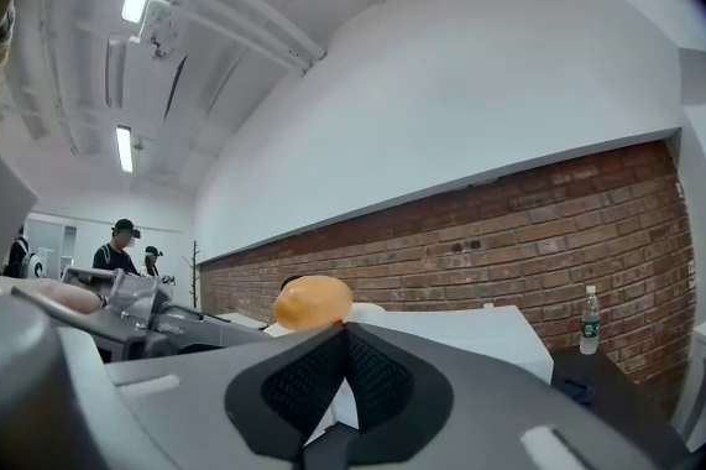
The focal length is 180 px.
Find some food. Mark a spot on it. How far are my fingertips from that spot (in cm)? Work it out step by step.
Where the fingertips would meet: at (335, 319), depth ≈ 10.7 cm
Food: at (312, 301), depth ≈ 18.8 cm
Forward = object depth - fingertip depth = 18.8 - 10.7 = 8.1 cm
Right of the fingertips ≈ -3.0 cm
Down from the fingertips ≈ 2.0 cm
Distance = sqrt(forward^2 + right^2 + down^2) = sqrt(8.1^2 + (-3.0)^2 + 2.0^2) = 8.9 cm
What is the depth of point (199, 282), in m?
3.279
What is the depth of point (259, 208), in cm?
141.7
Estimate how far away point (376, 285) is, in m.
0.884
